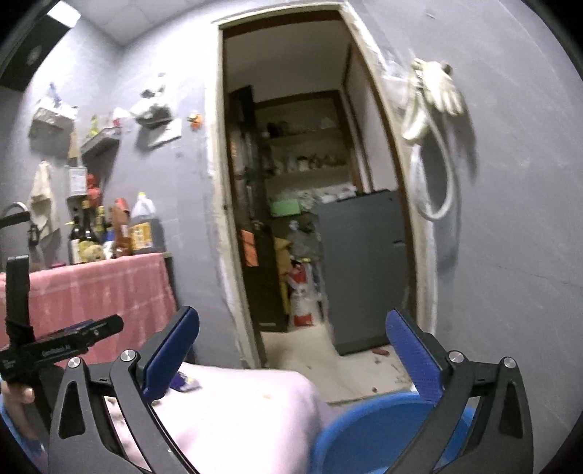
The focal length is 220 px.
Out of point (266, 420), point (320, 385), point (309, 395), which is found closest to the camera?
point (266, 420)

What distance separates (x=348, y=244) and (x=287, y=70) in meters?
1.66

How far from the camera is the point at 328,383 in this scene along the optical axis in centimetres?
92.9

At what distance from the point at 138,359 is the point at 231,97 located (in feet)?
6.70

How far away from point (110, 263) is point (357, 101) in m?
1.93

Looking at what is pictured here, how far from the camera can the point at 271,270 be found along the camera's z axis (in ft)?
5.31

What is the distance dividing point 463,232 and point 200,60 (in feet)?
4.35

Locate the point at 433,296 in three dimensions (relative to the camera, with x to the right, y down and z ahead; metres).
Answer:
(0.541, 0.201, 0.697)

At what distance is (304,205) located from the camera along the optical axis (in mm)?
1889

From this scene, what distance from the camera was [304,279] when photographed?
66.12 inches

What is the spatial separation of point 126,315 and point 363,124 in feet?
6.25

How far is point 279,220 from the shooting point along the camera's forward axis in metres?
1.82

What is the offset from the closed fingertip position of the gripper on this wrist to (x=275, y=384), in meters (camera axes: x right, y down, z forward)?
(-0.023, 0.193, 0.184)

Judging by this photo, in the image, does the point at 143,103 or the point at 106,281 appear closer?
the point at 106,281

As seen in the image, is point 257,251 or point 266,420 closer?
point 266,420

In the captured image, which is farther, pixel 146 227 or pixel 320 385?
pixel 320 385

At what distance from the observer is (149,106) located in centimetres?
67.9

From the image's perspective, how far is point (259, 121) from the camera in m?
2.01

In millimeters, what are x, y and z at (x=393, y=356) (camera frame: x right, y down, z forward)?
(561, 610, 1005)

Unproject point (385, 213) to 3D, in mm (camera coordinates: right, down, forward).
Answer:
(498, -155, 1078)

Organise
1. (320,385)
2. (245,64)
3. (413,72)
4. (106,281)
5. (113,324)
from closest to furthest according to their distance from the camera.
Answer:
(113,324)
(106,281)
(413,72)
(320,385)
(245,64)

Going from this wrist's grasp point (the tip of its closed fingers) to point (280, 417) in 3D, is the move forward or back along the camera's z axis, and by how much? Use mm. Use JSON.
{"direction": "forward", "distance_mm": 104}

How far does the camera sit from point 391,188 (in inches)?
52.09

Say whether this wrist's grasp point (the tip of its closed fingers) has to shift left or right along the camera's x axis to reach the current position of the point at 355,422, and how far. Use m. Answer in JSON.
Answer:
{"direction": "right", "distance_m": 0.116}

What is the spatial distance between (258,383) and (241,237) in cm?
63.4

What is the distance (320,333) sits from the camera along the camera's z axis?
1481 mm

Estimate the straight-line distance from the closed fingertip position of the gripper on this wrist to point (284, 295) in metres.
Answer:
1.62
